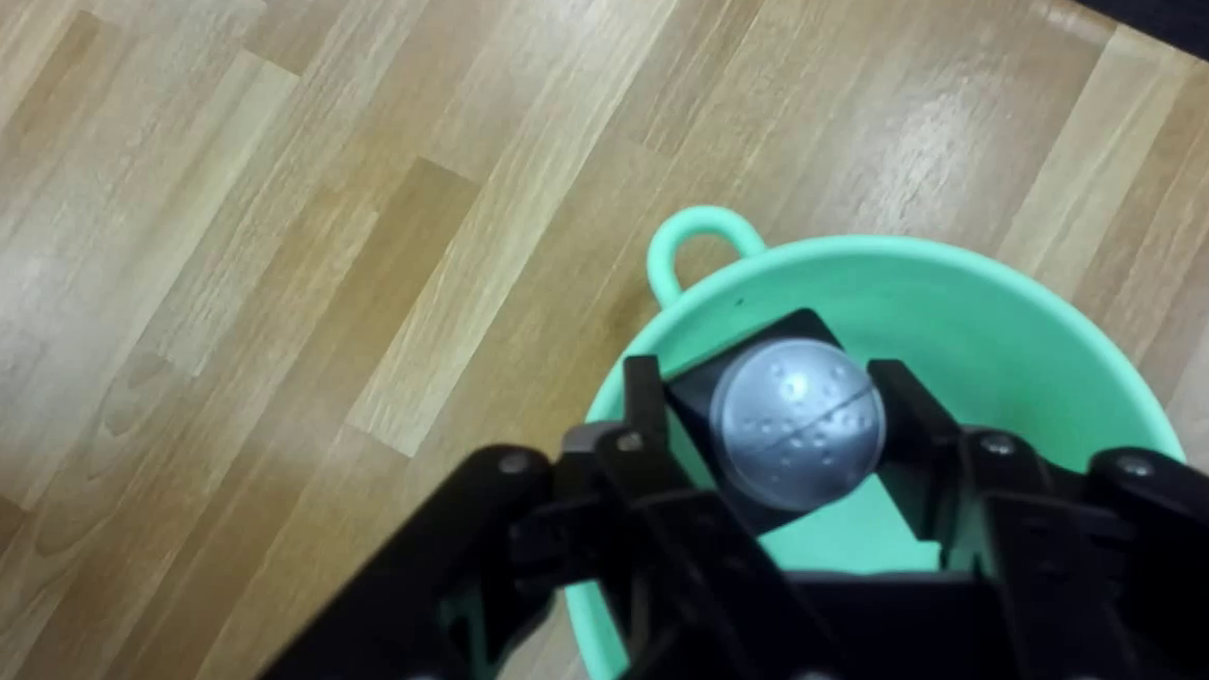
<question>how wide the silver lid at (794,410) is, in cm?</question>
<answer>3.2 cm</answer>
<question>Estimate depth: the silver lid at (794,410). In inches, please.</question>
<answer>5.5 in</answer>
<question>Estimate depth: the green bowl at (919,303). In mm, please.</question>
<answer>216 mm</answer>
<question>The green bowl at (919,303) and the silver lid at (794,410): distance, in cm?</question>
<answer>9.4 cm</answer>
